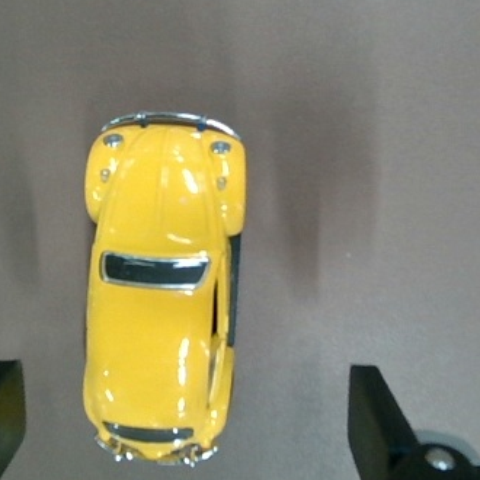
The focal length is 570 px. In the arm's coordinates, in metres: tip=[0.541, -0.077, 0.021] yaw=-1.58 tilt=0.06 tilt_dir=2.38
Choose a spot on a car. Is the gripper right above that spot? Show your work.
Car: at (160, 309)
Spot straight below the gripper: (191, 377)
Gap right in the picture ≈ -0.006 m
Gap up in the picture ≈ 0.024 m
Picture right, in the arm's axes = (cos(yaw), sin(yaw)) = (cos(-1.58), sin(-1.58)) = (-0.009, -1.000)
Picture up, in the arm's axes = (-sin(yaw), cos(yaw)) = (1.000, -0.009)
Move = gap right * picture right + gap up * picture up = -0.006 * (-0.009, -1.000) + 0.024 * (1.000, -0.009) = (0.024, 0.006) m
Target = tip + move = (0.541, -0.077) + (0.024, 0.006) = (0.565, -0.071) m
Length of the move = sqrt(0.024^2 + 0.006^2) = 0.025 m
Lined up (within 0.02 m)? 0.025 >= 0.02, so no
